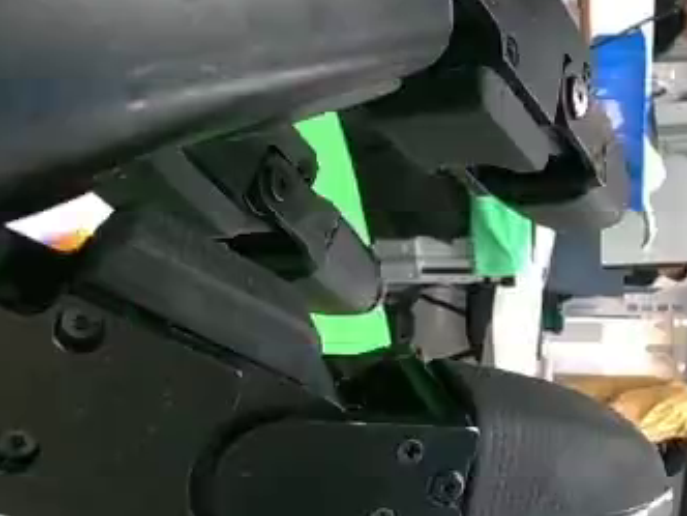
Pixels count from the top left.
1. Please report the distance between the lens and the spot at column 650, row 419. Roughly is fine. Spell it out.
Ten feet.
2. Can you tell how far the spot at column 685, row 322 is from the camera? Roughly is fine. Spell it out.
Nineteen feet.
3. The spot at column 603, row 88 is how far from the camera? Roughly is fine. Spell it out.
Three feet.
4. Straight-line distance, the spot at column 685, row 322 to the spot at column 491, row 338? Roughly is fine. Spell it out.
Seventeen feet.
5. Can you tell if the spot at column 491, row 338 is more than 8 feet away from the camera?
No.
